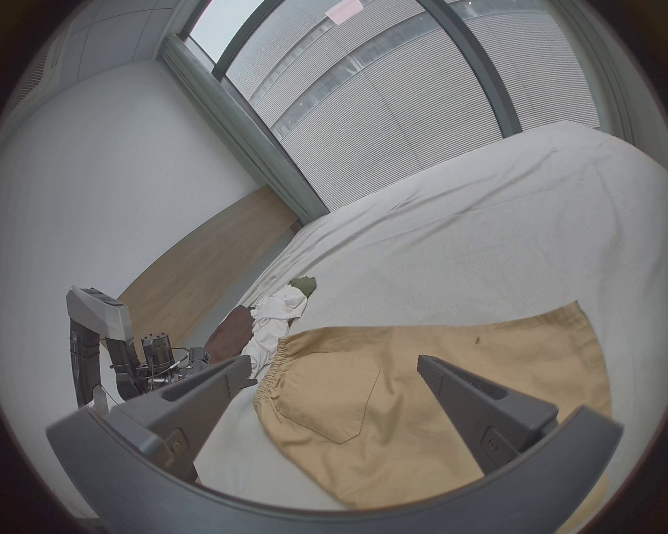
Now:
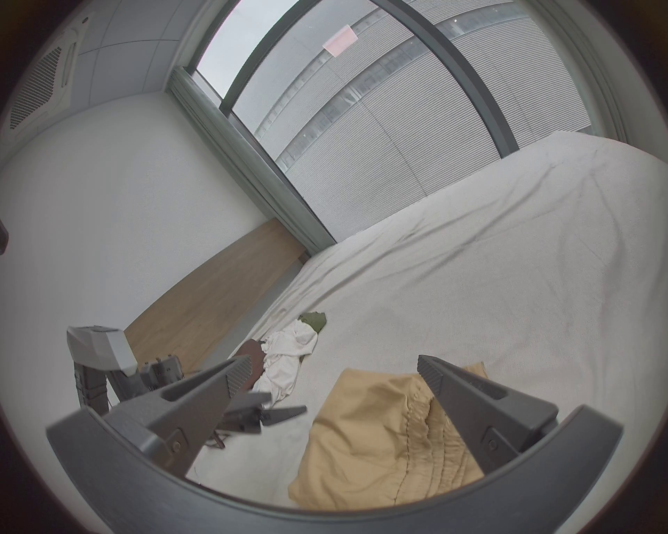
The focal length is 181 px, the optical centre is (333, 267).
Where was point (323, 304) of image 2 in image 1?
[313, 269]
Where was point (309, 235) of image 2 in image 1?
[302, 204]
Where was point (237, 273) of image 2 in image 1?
[227, 240]
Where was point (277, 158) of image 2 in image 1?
[271, 125]
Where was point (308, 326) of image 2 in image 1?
[298, 290]
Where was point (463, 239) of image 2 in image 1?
[459, 208]
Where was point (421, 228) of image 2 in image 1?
[416, 197]
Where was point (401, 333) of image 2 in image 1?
[392, 295]
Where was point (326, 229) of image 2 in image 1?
[319, 197]
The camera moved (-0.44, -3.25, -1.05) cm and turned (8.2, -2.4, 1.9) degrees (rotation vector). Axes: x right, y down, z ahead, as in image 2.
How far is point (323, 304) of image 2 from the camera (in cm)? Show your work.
Match in image 1: (313, 269)
Lens distortion: small
Without the rotation = (313, 269) rotated by (-8.2, 2.4, -1.9) degrees = (321, 296)
Parallax in y = 296 - 304 = -8 px, too small to triangulate
Estimated depth ≈ 66.2 cm
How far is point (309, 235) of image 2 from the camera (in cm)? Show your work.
Match in image 1: (302, 204)
Lens distortion: small
Without the rotation = (302, 204) rotated by (-8.2, 2.4, -1.9) degrees = (309, 233)
Parallax in y = 233 - 235 = -2 px, too small to triangulate
Estimated depth ≈ 142.6 cm
